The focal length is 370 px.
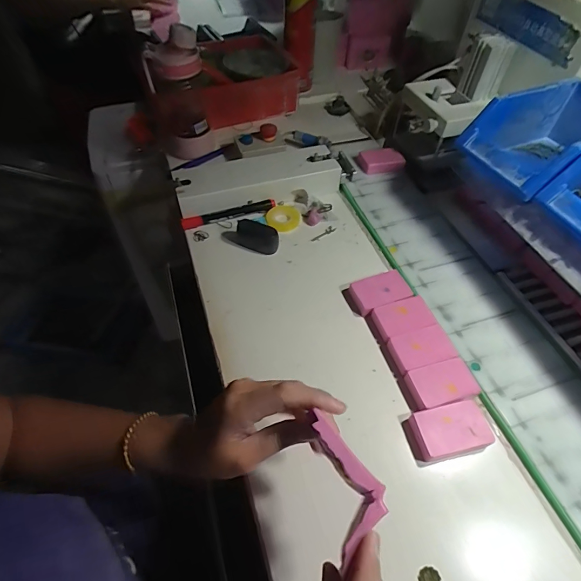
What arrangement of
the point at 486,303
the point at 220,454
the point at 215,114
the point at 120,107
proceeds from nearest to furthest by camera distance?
the point at 220,454 → the point at 486,303 → the point at 215,114 → the point at 120,107

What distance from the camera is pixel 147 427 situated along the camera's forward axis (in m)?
0.32

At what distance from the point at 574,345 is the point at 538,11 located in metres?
0.46

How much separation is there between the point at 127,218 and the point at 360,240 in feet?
1.76

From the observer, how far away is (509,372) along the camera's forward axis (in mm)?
419

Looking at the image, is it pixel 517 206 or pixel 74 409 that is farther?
pixel 517 206

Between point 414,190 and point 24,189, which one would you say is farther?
point 24,189

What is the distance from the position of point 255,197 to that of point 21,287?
1.29 meters

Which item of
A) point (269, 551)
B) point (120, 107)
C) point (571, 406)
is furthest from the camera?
point (120, 107)

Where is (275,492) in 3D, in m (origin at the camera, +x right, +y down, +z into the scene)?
(-0.014, 0.188, 0.349)

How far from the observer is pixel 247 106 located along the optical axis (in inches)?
28.55

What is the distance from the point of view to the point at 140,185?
0.80m

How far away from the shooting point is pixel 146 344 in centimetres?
119.1

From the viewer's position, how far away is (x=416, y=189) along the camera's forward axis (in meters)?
0.62

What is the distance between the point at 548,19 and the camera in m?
0.51

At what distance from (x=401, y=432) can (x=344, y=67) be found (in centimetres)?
86.8

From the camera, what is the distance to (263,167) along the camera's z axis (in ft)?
1.93

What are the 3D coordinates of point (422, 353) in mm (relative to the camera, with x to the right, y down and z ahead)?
(149, 71, 421)

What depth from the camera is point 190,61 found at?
1.878 feet

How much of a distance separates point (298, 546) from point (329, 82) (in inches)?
36.93

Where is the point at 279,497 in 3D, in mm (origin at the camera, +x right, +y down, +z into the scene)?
(-10, 192, 348)

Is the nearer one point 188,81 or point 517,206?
point 517,206

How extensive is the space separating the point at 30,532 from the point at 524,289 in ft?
1.86
